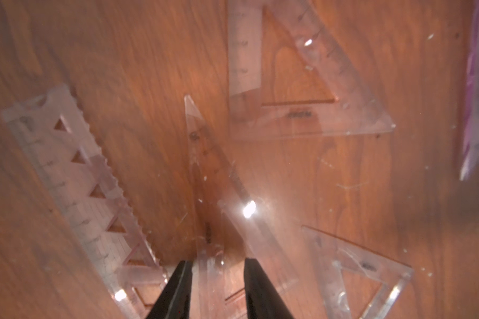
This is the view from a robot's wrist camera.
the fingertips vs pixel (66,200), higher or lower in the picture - lower
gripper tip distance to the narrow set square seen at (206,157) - 5.3 cm
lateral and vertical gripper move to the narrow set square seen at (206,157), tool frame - 0.8 cm left / 4.8 cm up
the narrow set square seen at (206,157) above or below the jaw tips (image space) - above
